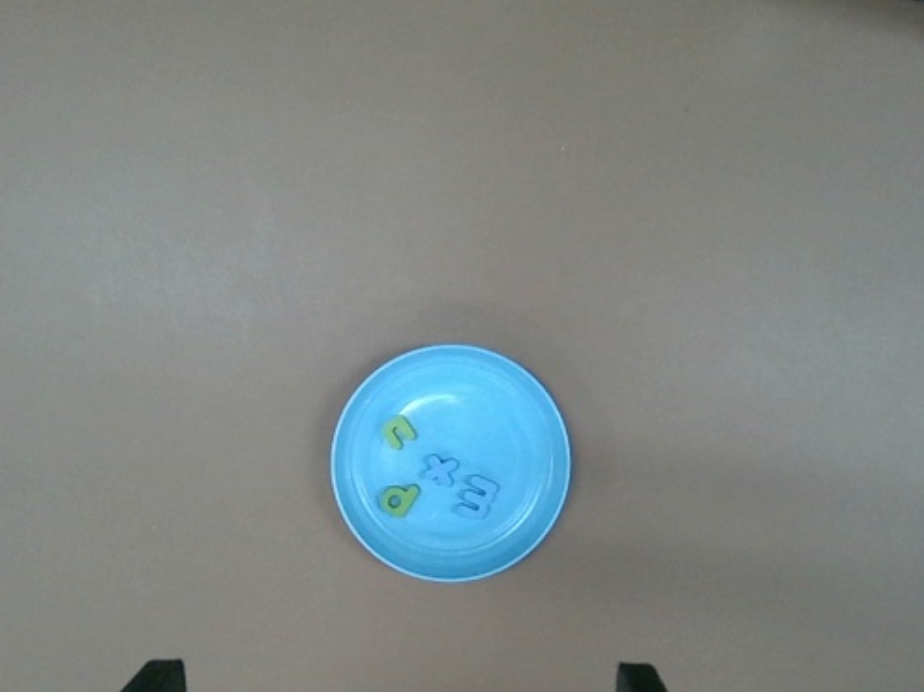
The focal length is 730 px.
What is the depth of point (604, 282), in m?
0.620
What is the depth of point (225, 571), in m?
0.634
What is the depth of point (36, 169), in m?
0.593
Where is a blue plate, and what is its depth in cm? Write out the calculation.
Position in the image: (501, 413)
Opposite edges: (330, 464), (570, 464)
Size in the image = 570 - 330 = 240 px
Real size ≈ 20.1 cm
Depth = focal length · real size / size in the image = 730 · 20.1 / 240 = 61.1 cm
